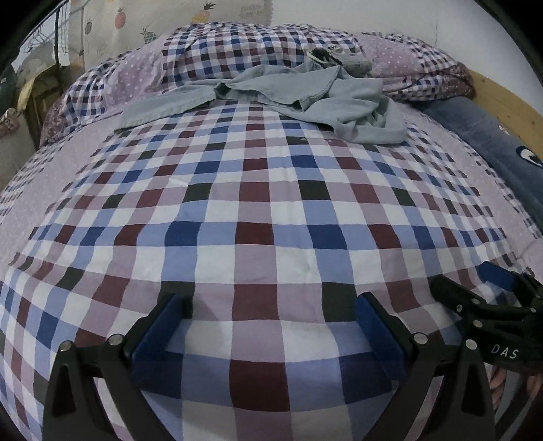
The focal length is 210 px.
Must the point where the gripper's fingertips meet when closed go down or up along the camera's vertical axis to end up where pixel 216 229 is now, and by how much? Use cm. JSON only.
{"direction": "up", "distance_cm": 3.9}

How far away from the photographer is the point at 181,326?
9.5 cm

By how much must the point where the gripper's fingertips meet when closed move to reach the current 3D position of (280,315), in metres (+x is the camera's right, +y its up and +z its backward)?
(0.007, -0.007, 0.029)

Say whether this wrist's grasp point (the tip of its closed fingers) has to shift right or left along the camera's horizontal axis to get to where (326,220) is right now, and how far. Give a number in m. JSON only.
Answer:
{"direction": "right", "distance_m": 0.044}

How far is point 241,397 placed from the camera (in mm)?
72

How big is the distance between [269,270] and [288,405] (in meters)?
0.076

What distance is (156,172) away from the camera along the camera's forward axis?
198 millimetres

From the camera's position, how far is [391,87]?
49.3 centimetres

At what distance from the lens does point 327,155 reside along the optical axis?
8.23 inches

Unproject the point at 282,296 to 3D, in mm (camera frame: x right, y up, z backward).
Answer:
(8, -33, -110)

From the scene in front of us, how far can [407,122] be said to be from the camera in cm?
36.7

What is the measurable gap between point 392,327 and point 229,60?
2.207ft

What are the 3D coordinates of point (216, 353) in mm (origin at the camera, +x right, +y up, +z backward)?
(-24, -56, -86)

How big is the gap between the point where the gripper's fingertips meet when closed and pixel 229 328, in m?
0.042

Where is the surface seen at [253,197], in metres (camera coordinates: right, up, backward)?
(-0.011, 0.030, -0.164)

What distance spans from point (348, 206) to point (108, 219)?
21.2cm

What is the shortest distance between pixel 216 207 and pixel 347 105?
28.3 centimetres

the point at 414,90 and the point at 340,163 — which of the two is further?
the point at 414,90

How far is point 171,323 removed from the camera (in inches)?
3.49

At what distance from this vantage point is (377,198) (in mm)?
169

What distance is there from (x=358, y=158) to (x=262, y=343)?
21.1 cm

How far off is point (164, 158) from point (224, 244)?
0.525 ft

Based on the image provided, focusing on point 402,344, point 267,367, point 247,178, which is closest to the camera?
point 402,344

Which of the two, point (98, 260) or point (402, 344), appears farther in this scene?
point (98, 260)

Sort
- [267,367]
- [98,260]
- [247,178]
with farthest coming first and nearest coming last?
[247,178] → [98,260] → [267,367]

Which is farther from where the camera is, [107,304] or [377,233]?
[377,233]

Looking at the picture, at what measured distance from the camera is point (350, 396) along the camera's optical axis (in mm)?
71
